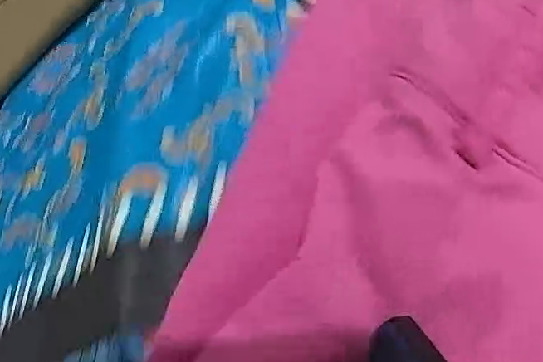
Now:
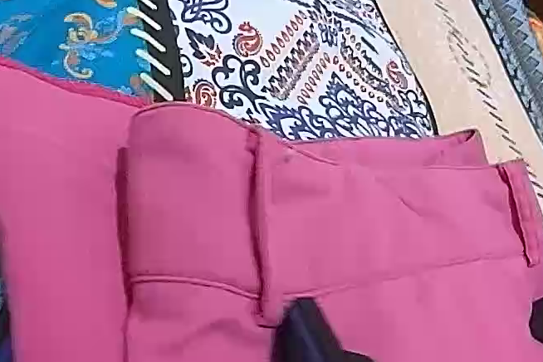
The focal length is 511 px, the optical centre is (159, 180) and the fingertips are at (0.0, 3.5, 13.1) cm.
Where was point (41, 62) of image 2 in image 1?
[214, 80]
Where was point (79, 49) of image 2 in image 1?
[250, 58]
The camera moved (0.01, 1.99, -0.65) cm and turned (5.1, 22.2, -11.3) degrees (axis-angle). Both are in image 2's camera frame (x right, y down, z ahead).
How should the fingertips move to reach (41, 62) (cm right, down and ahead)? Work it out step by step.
In image 1: (214, 80)
Lens distortion: small
Corrected for the turn = (214, 80) rotated by (-5.1, -22.2, 11.3) degrees = (28, 118)
Disparity in y = 118 - 62 = 56 px
Pixels from centre = 118 - 180 = -62 px
Depth = (focal length * move down - pixels from centre * move ahead) / disparity = (511 * 1.99 - (-62) * (-0.65)) / 56 = (1016.89 - 40.3) / 56 = 976.59 / 56 = 17.4 cm
Right of the camera ~ -4.2 cm
Down from the camera ~ -4.2 cm
Offset = (right, down, depth) - fingertips = (-4.2, -4.2, 17.4) - (0.0, 3.5, 13.1) = (-4.2, -7.7, 4.3) cm
If I closed now, would that point be between the fingertips? no
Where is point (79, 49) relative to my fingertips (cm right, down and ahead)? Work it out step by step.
In image 1: (250, 58)
Lens distortion: small
Corrected for the turn = (250, 58) rotated by (-5.1, -22.2, 11.3) degrees = (68, 106)
Disparity in y = 106 - 49 = 57 px
Pixels from centre = 106 - 180 = -74 px
Depth = (focal length * move down - pixels from centre * move ahead) / disparity = (511 * 1.99 - (-74) * (-0.65)) / 57 = (1016.89 - 48.1) / 57 = 968.79 / 57 = 17.0 cm
Right of the camera ~ -2.8 cm
Down from the camera ~ -4.5 cm
Offset = (right, down, depth) - fingertips = (-2.8, -4.5, 17.0) - (0.0, 3.5, 13.1) = (-2.8, -8.0, 3.9) cm
If I closed now, would that point be between the fingertips? no
